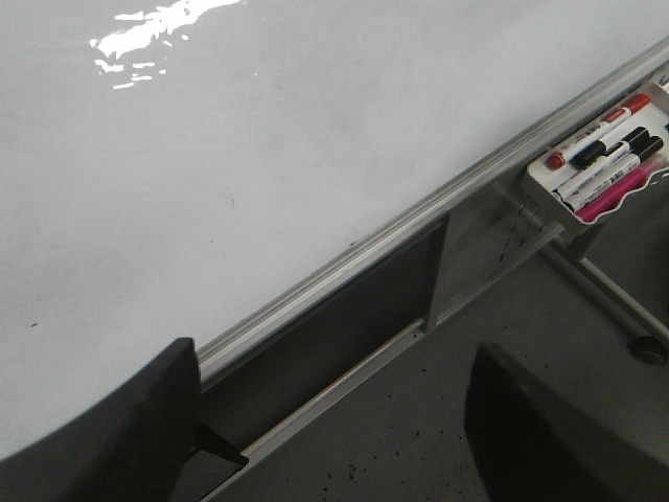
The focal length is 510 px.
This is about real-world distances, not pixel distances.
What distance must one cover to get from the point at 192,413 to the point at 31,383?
212 mm

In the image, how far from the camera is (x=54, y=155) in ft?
0.798

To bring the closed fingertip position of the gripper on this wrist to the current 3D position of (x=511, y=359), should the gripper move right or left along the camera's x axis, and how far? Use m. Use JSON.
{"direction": "right", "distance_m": 0.037}

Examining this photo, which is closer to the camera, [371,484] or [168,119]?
[168,119]

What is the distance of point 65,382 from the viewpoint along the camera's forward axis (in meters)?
0.280

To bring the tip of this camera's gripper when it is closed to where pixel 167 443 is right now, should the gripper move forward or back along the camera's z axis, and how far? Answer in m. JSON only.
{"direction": "back", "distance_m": 0.022}

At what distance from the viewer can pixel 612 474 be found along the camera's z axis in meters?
0.069

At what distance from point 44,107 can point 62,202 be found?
1.76 inches

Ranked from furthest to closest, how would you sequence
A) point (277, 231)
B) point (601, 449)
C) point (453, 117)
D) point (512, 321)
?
point (512, 321) → point (453, 117) → point (277, 231) → point (601, 449)

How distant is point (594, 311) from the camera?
3.876 feet

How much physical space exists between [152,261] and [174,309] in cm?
3.3

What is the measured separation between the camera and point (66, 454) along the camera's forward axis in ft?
0.225

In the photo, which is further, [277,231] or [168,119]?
[277,231]

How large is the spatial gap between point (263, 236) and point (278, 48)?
4.19 inches

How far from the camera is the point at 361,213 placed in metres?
0.333

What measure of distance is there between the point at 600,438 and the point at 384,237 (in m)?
0.266

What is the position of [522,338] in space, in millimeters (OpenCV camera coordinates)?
(419, 242, 1163)

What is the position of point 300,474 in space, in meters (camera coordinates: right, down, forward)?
(-0.071, 0.493, 1.050)

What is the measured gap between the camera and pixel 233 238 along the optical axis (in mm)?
299

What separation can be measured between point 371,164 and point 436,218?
0.064 meters

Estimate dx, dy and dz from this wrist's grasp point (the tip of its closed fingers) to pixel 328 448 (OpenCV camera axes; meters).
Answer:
(-0.013, 0.417, 0.955)

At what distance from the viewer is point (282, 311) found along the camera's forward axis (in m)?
0.325

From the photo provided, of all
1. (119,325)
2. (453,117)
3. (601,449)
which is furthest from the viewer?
(453,117)

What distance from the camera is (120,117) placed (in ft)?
0.824

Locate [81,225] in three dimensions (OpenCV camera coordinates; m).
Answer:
(-0.126, -0.002, 0.257)

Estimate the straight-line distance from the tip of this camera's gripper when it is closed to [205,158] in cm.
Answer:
18.9

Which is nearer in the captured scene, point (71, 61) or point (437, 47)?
point (71, 61)
